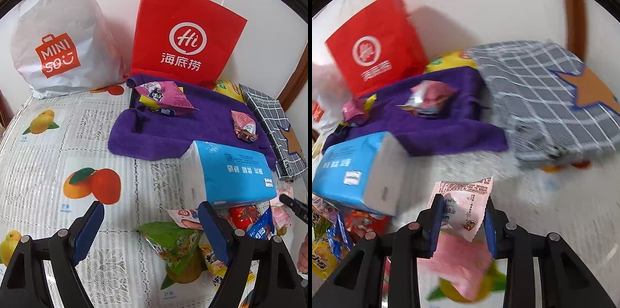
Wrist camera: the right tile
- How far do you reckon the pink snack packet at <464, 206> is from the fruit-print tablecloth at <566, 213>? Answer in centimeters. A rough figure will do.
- Close to 10 cm.
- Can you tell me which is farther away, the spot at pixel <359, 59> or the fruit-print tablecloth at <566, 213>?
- The spot at pixel <359, 59>.
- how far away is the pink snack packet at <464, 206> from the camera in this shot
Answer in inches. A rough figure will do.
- Roughly 4 in from the viewpoint.
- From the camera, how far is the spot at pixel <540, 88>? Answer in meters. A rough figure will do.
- The spot at pixel <540, 88> sits about 0.20 m away.
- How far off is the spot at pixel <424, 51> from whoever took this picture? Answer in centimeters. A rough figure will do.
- Somewhere near 33 cm.
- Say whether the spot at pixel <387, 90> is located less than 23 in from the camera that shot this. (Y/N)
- Y.
